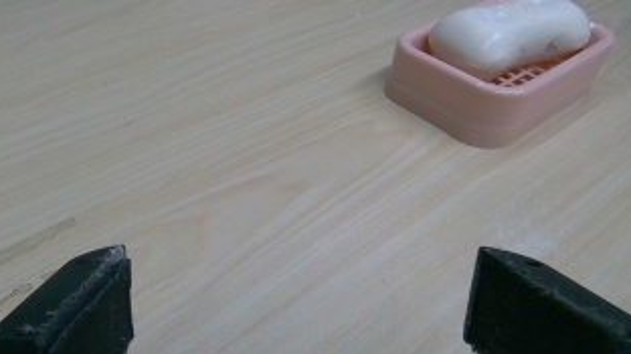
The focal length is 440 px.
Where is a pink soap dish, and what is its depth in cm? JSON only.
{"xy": [486, 112], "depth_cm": 23.7}
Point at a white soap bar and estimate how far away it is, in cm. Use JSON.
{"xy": [492, 37], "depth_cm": 24.0}
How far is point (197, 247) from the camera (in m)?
0.207
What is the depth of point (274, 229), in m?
0.213
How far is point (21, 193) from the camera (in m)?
0.229
